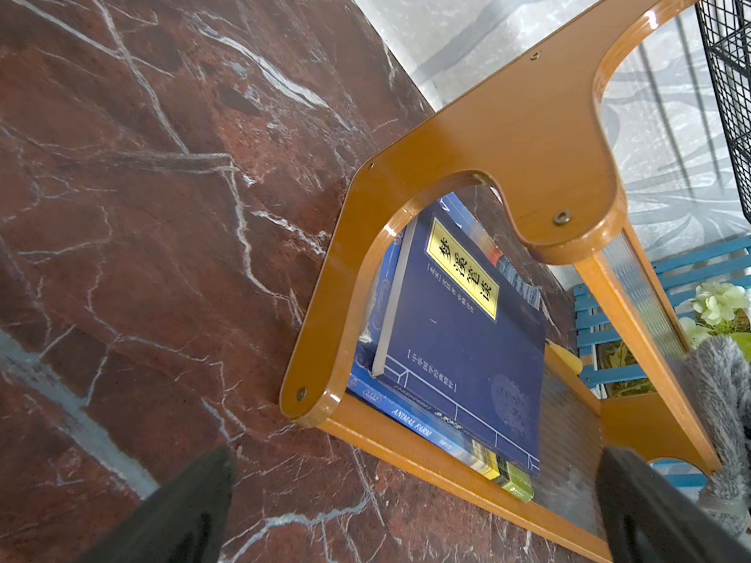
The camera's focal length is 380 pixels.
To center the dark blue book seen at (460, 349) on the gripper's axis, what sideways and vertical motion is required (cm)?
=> 3.1cm right / 8.5cm down
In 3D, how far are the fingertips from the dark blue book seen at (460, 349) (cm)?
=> roughly 16.8cm
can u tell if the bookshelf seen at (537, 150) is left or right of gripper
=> right
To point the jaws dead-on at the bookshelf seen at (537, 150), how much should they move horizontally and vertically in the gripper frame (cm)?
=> 5.5cm right / 4.9cm up
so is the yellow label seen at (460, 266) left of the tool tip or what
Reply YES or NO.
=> NO
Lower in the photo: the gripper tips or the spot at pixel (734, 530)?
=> the spot at pixel (734, 530)
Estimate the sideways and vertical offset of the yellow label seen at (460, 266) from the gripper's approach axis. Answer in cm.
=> 3.5cm right / 5.1cm down
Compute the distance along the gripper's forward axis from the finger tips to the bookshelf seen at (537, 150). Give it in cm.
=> roughly 10.9cm
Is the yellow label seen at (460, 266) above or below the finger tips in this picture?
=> above
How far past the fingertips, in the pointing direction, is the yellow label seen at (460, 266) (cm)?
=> roughly 19.0cm
